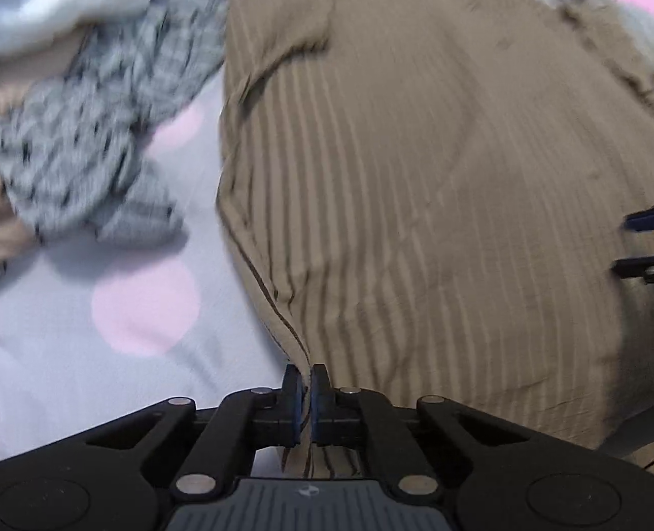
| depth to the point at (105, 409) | 181 mm |
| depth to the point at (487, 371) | 190 mm |
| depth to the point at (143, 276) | 214 mm |
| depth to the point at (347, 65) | 282 mm |
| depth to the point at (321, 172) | 233 mm |
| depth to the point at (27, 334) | 189 mm |
